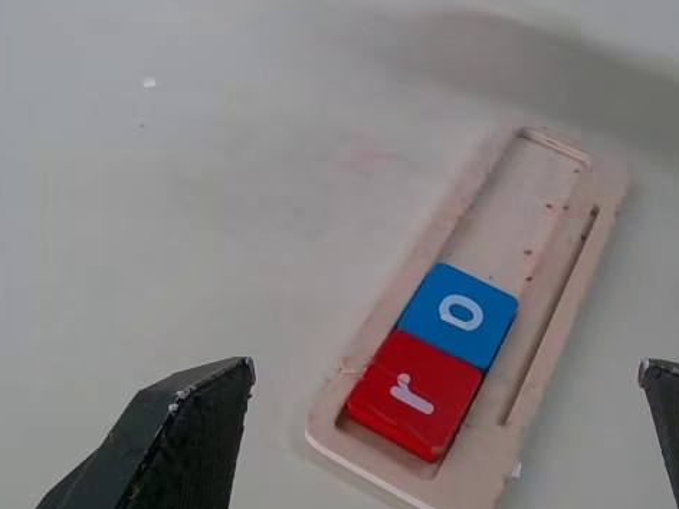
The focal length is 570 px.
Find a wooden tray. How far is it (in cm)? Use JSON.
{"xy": [522, 225], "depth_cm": 21.1}
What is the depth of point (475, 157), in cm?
22.6
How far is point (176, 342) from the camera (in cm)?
16.5
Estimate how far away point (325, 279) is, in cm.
18.6
